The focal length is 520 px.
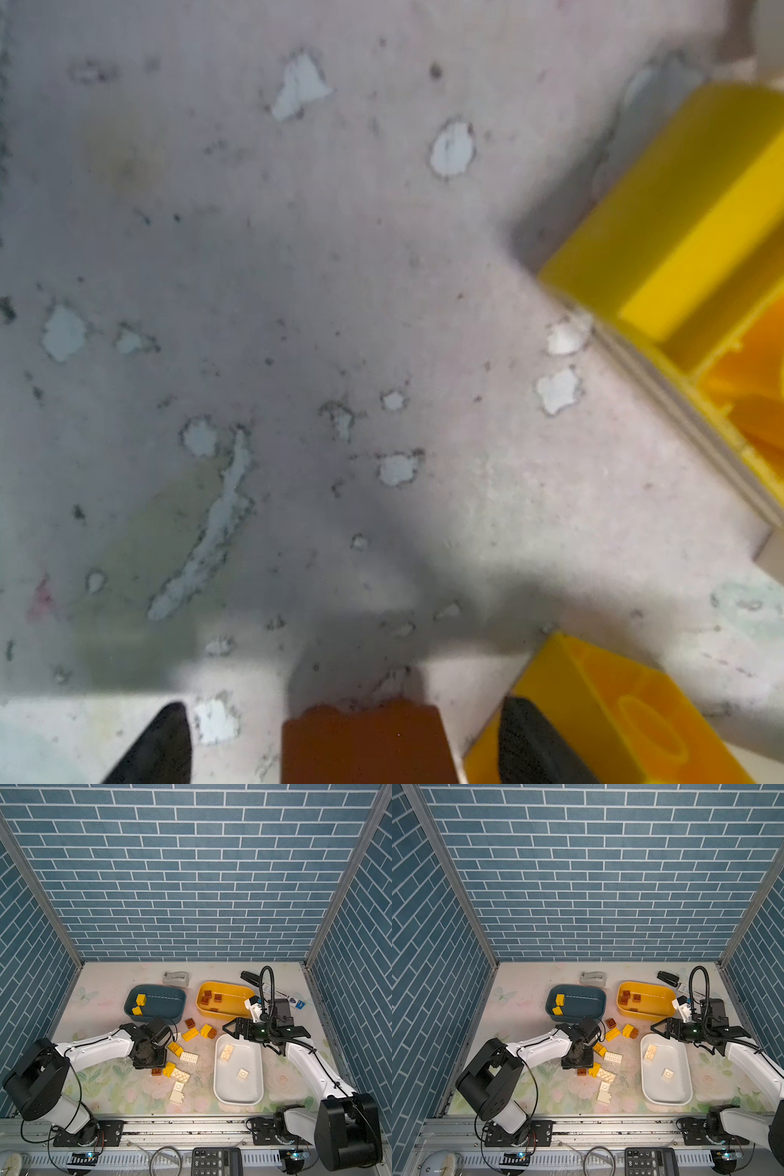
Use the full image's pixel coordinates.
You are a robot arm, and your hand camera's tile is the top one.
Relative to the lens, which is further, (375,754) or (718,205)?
(375,754)

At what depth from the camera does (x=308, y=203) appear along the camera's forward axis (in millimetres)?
76

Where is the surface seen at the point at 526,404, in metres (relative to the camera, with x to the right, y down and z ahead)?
(0.022, 0.002, 0.091)

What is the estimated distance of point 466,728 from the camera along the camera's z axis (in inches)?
4.41

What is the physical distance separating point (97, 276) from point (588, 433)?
3.28 inches

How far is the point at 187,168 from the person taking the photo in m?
0.072

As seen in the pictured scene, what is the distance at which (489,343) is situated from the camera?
3.41 inches

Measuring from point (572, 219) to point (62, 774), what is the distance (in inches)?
5.43

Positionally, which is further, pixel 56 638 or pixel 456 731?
pixel 456 731

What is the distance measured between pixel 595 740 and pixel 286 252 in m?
0.086

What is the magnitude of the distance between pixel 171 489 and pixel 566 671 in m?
0.077

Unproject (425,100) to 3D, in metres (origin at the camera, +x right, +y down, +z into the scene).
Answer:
(0.004, -0.037, 0.074)

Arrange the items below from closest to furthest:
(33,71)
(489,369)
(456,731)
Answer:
(33,71) → (489,369) → (456,731)

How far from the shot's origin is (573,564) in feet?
0.338

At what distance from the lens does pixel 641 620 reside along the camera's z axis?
11.0 cm

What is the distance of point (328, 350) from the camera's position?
8.3 centimetres

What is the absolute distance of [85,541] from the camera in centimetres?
8.5
